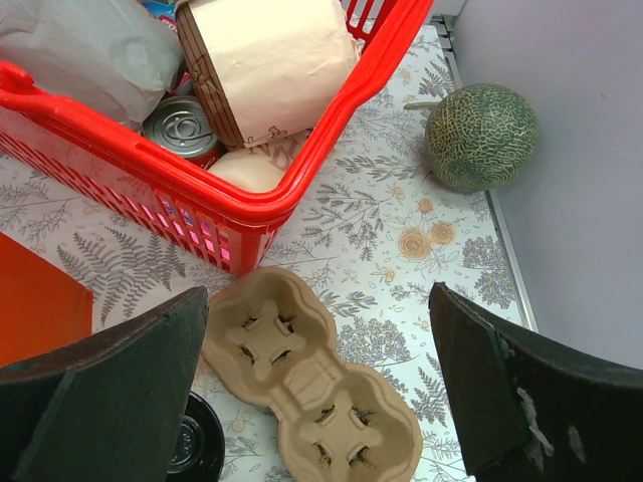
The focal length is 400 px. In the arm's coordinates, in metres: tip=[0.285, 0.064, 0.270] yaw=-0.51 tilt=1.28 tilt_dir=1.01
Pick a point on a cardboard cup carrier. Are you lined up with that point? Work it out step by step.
Cardboard cup carrier: pixel (310, 387)
Where the gripper would land, going straight down: (281, 363)
Offset right in the picture ≈ 0.023 m
Offset up in the picture ≈ -0.022 m
Picture right, in the arm's axes = (cos(yaw), sin(yaw)) = (cos(-0.51), sin(-0.51)) = (0.873, -0.488)
Picture up, in the arm's axes = (-sin(yaw), cos(yaw)) = (0.488, 0.873)
Move = offset right · picture right + offset up · picture up = 0.023 · (0.873, -0.488) + (-0.022) · (0.488, 0.873) = (0.009, -0.030) m
Target = tip + move = (0.285, 0.064) + (0.009, -0.030) = (0.294, 0.034) m
Length of the move = √(0.009² + (-0.030)²) = 0.031 m
Lined up (within 0.02 m)? 0.031 ≥ 0.02, so no
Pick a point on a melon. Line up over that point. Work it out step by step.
Melon: pixel (480, 136)
Where the gripper would land, going straight down: (281, 363)
Offset right in the picture ≈ 0.188 m
Offset up in the picture ≈ 0.219 m
Picture right, in the arm's axes = (cos(yaw), sin(yaw)) = (cos(-0.51), sin(-0.51)) = (0.873, -0.488)
Picture up, in the arm's axes = (-sin(yaw), cos(yaw)) = (0.488, 0.873)
Move = offset right · picture right + offset up · picture up = 0.188 · (0.873, -0.488) + 0.219 · (0.488, 0.873) = (0.271, 0.099) m
Target = tip + move = (0.285, 0.064) + (0.271, 0.099) = (0.556, 0.163) m
Length of the move = √(0.271² + 0.099²) = 0.289 m
Lined up before the move (within 0.02 m)? 0.289 ≥ 0.02, so no
